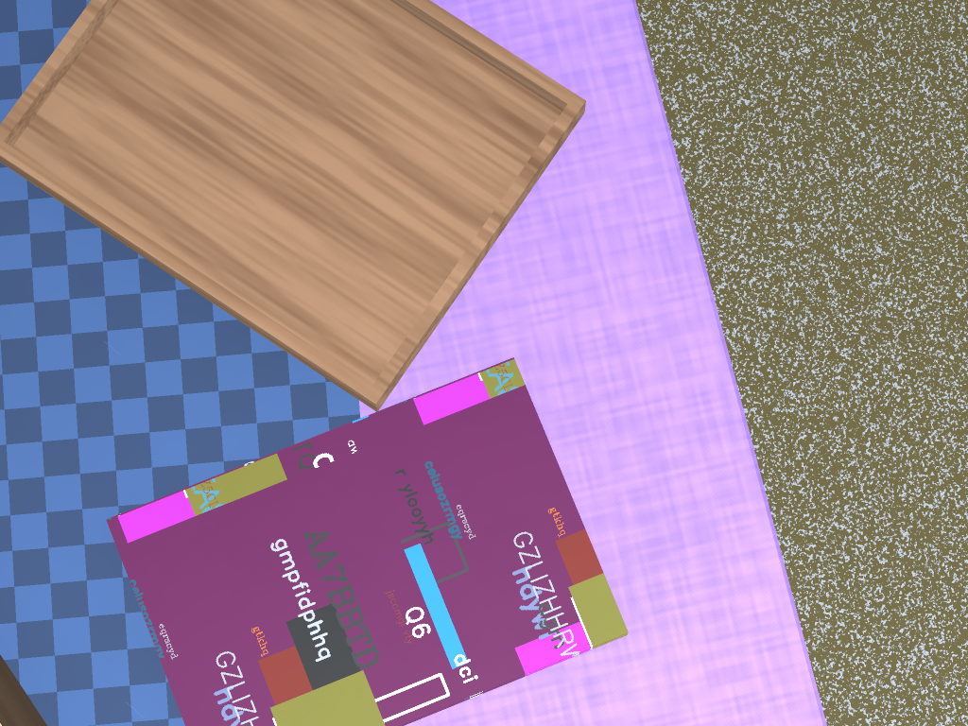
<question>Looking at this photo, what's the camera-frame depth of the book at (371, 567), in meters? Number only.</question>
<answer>1.39</answer>
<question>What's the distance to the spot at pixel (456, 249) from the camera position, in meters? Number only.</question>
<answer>1.43</answer>
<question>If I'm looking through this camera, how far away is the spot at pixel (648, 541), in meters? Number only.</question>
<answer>1.40</answer>
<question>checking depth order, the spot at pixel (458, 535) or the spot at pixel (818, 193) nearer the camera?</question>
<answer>spot at pixel (458, 535)</answer>
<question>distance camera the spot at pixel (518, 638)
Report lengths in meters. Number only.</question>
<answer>1.39</answer>
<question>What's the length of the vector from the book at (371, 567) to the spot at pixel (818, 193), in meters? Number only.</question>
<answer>0.98</answer>
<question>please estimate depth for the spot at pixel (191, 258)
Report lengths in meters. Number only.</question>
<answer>1.43</answer>
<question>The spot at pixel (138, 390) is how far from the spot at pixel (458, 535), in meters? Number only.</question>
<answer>0.16</answer>
